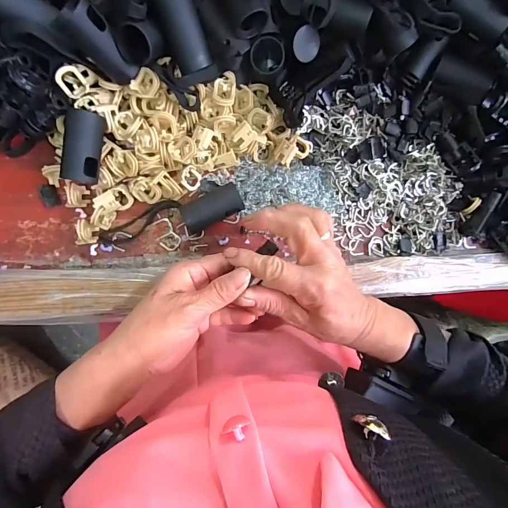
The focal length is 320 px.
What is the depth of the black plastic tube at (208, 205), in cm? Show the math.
Endpoints: (184, 223), (239, 193)
Physical span ~ 6.5 cm
Span in pixels = sqrt((239 - 184)**2 + (223 - 193)**2) = 63 px
Distance from the camera = focal length * physical span / span in pixels = 320 * 6.5 / 63 = 33.0 cm
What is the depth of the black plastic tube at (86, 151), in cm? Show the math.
Endpoints: (87, 110), (75, 182)
Physical span ~ 6.6 cm
Span in pixels = sqrt((87 - 75)**2 + (182 - 110)**2) = 73 px
Distance from the camera = focal length * physical span / span in pixels = 320 * 6.6 / 73 = 28.9 cm
